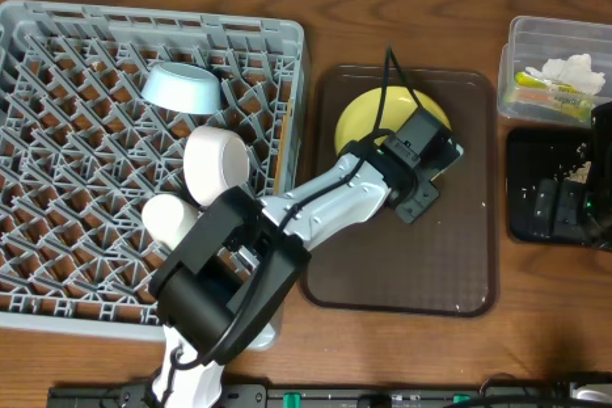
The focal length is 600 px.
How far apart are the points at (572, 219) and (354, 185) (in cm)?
26.0
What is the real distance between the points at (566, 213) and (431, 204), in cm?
19.3
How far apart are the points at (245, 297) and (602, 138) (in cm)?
38.3
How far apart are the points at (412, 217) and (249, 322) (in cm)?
39.5
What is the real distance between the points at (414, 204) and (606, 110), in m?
0.299
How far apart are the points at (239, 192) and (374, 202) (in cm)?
17.3
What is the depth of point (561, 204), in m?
0.679
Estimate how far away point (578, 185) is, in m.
0.682
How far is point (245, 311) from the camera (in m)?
0.477
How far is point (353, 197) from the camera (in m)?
0.589
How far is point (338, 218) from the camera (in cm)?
56.8
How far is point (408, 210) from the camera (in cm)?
82.9
